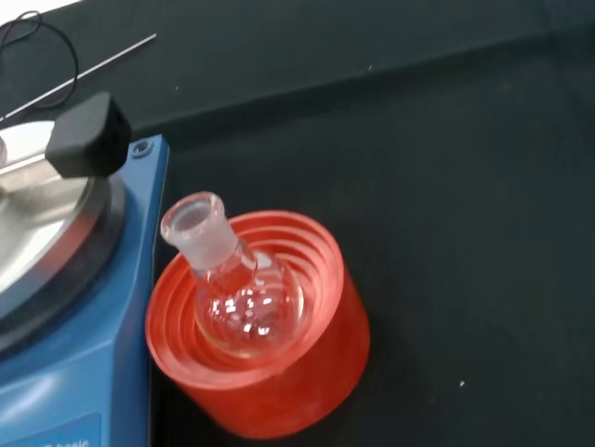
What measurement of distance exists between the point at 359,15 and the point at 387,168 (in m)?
0.194

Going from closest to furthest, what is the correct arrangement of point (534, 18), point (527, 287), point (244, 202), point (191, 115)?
point (527, 287) < point (244, 202) < point (534, 18) < point (191, 115)

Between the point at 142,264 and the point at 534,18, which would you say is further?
the point at 534,18

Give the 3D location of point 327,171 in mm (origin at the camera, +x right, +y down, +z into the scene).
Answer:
(18, -33, 360)

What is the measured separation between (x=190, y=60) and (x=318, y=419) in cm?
37.0

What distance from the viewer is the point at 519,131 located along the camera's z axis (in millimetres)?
333

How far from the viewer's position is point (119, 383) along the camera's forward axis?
0.229 m

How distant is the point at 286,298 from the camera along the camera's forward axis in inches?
9.88

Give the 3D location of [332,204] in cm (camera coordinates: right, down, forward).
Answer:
(1.9, -1.2, 33.9)

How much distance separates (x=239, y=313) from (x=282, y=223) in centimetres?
5.3

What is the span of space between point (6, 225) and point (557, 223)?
259 mm

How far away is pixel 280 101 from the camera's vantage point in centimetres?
42.9

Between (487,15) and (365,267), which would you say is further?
(487,15)

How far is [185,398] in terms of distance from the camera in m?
0.279

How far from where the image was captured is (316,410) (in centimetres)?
24.5

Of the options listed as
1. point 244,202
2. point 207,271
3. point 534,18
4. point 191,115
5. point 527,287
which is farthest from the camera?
point 191,115

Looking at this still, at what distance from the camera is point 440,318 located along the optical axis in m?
0.267

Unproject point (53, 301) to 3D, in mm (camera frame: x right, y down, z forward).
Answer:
(-108, 34, 251)

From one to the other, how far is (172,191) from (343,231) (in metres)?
0.105

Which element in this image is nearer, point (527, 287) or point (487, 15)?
point (527, 287)

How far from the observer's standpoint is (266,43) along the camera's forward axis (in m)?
0.496

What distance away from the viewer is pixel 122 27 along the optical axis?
2.017ft

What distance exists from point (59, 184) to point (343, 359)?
0.151 m
